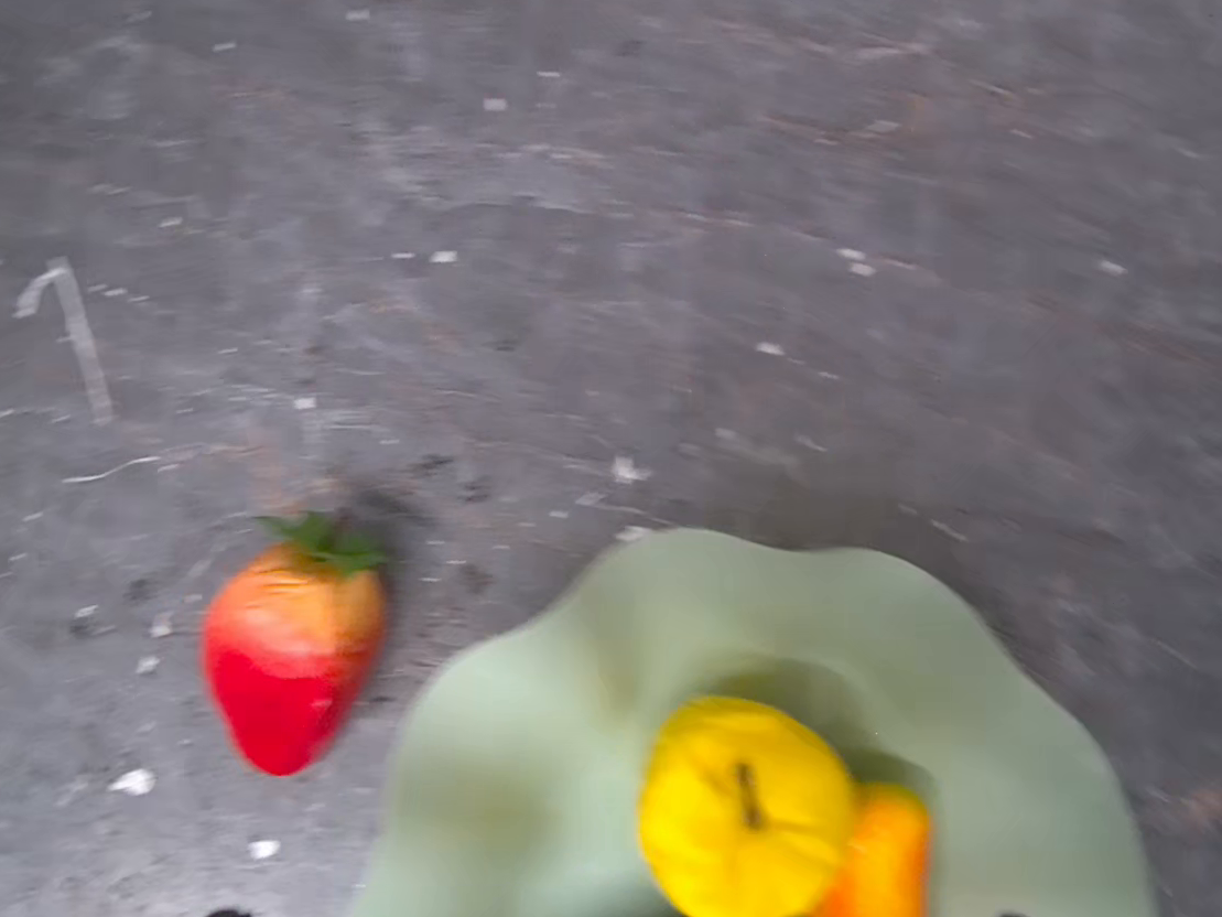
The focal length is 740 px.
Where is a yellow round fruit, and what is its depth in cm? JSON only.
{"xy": [746, 797], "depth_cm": 20.4}
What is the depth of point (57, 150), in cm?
30.0
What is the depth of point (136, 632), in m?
0.27
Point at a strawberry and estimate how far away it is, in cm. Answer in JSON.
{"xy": [290, 642], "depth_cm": 22.8}
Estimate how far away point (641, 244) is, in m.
0.30
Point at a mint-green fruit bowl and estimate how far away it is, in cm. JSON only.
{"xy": [510, 889], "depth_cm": 23.7}
